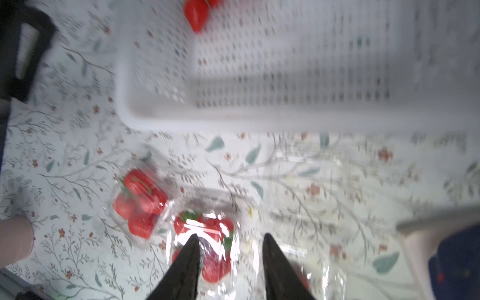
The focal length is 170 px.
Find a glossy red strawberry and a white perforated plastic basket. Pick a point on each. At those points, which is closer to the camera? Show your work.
Glossy red strawberry: pixel (124, 203), depth ≈ 26.4 cm
White perforated plastic basket: pixel (284, 65), depth ≈ 23.9 cm
Compare the depths: 23.9 < 26.4
Closer to the camera: white perforated plastic basket
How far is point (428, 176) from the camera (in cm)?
19.1
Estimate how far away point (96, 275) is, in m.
0.317
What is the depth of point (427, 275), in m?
0.187
